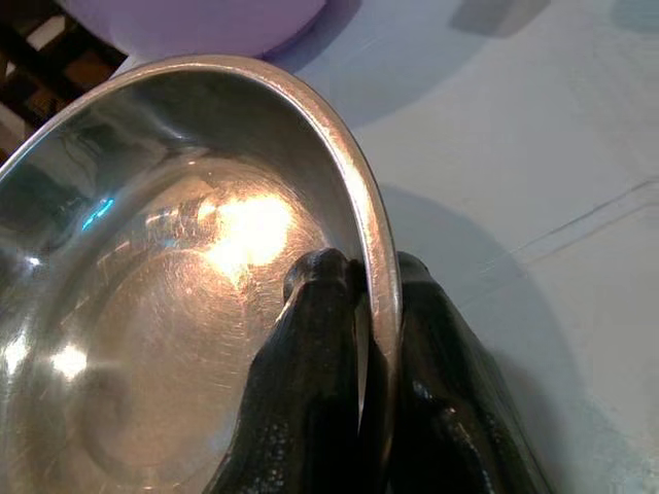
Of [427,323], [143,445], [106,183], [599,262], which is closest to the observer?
[427,323]

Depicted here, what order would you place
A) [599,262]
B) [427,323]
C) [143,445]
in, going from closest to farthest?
[427,323] → [599,262] → [143,445]

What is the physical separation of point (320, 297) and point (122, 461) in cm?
10.0

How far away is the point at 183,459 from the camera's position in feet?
0.384

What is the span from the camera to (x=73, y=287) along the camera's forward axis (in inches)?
6.12

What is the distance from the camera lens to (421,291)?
0.073 m

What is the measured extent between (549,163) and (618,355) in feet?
0.181

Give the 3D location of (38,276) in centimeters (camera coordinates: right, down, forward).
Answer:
(-10.8, 1.3, 15.4)

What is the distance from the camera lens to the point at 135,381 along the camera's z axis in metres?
0.133

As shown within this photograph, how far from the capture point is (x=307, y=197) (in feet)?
0.404

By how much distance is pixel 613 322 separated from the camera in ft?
0.317

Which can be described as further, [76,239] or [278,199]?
[76,239]

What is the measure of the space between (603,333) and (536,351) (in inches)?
0.60

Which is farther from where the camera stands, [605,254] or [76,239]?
[76,239]

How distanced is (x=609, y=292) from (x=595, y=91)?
63 millimetres

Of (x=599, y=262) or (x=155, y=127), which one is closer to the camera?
(x=599, y=262)

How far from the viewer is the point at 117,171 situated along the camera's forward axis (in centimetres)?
15.1

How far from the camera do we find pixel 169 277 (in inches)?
5.65

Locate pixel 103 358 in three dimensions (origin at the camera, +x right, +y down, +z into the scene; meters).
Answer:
(-0.078, 0.041, 0.143)

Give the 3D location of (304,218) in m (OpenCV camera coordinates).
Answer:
(-0.008, -0.007, 0.126)

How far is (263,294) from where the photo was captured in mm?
123

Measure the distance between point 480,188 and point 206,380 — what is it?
0.098m

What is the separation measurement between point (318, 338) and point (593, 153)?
0.099 metres
